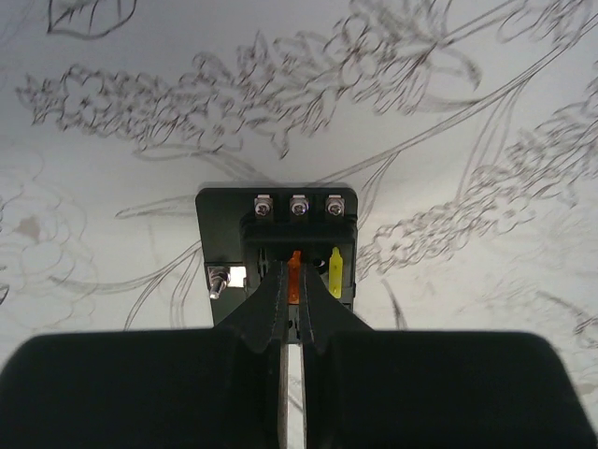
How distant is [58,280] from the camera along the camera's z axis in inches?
7.36

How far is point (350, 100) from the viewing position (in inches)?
5.66

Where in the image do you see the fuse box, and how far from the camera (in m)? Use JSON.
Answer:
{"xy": [224, 219], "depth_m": 0.164}

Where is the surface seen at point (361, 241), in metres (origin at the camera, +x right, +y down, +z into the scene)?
(0.029, 0.007, 0.171)

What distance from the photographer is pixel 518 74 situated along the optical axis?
13.7 cm

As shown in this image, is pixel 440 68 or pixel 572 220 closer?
pixel 440 68

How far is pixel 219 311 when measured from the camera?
185 mm

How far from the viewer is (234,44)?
0.136m

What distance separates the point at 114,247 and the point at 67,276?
0.034 metres

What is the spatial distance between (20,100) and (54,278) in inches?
3.47

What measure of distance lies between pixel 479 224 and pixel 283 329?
0.120m

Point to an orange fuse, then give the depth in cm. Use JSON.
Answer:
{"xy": [294, 281], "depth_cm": 11.9}

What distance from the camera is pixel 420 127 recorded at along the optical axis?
14.7cm

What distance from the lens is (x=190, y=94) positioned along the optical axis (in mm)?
145

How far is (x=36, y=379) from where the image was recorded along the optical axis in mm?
32

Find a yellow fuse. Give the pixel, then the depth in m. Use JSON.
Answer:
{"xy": [335, 267], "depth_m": 0.148}

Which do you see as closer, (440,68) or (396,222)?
(440,68)

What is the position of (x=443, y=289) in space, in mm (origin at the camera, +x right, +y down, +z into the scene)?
(72, 32, 182)

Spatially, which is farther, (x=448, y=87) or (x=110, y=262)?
(x=110, y=262)

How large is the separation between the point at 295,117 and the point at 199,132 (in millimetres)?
40
